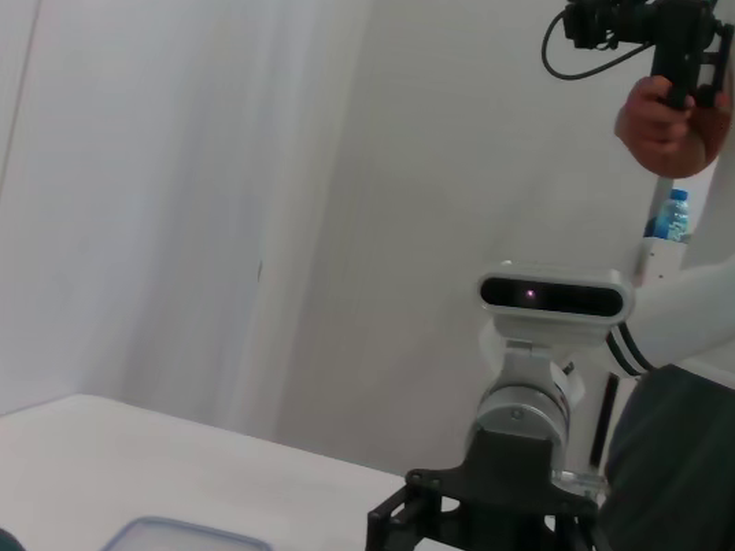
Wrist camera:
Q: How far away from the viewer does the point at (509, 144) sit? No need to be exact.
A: approximately 1.7 m
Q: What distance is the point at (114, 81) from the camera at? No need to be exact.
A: approximately 0.8 m
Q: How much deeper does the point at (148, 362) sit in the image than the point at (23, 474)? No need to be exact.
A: approximately 0.4 m
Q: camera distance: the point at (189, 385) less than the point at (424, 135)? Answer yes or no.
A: yes
